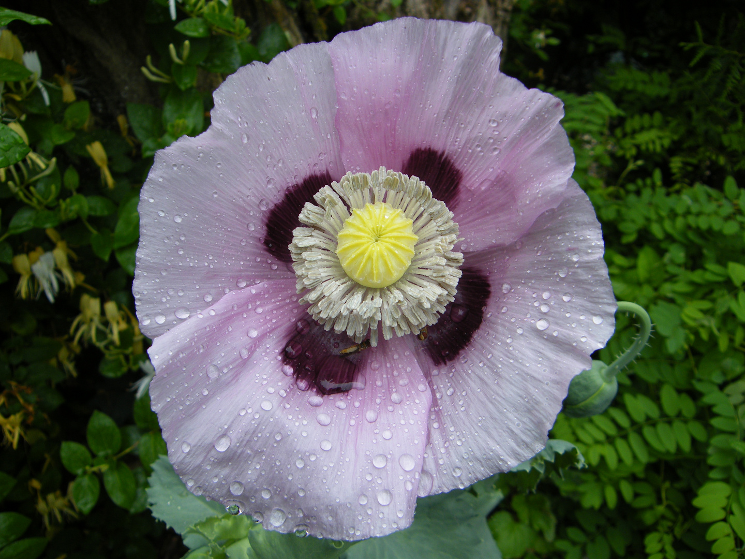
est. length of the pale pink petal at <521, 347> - 63mm
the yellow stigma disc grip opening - 18mm
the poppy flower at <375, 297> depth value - 128mm
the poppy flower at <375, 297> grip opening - 111mm
